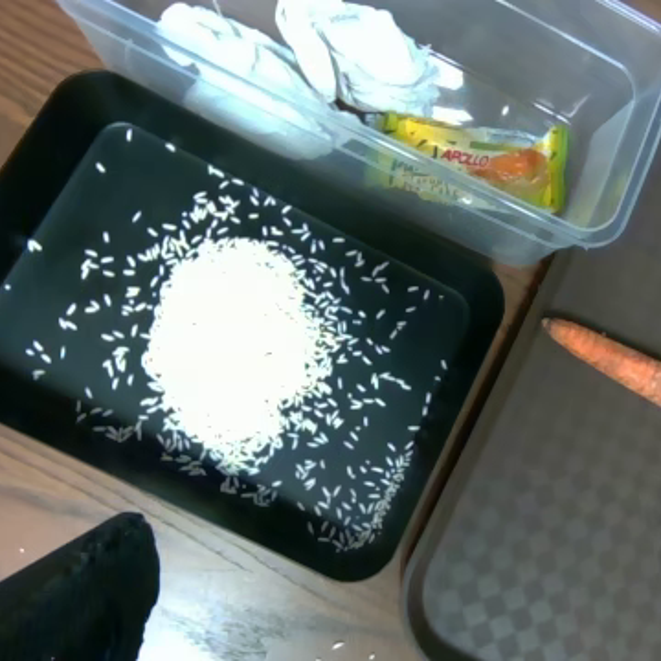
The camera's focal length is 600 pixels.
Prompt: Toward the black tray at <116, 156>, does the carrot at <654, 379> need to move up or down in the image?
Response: up

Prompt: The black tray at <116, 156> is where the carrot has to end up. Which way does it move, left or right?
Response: left

